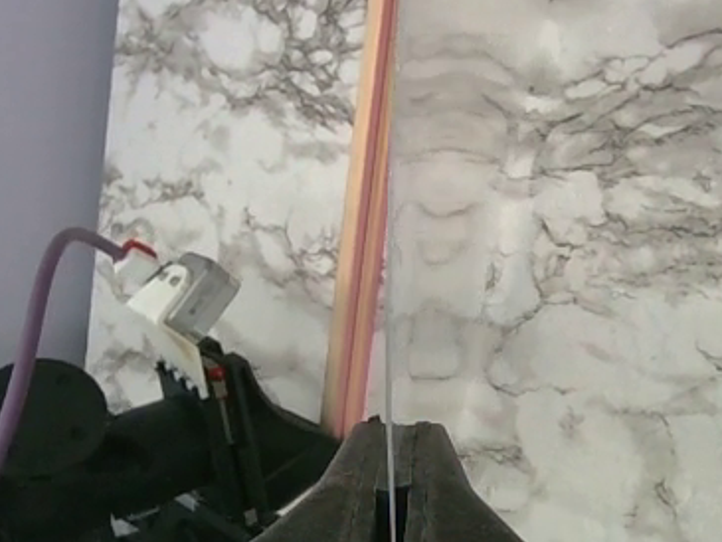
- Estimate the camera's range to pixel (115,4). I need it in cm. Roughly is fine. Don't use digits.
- Eighty-four centimetres
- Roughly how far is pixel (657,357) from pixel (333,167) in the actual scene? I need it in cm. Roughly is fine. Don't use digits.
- Twenty-seven centimetres
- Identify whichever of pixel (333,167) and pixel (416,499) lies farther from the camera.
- Pixel (333,167)
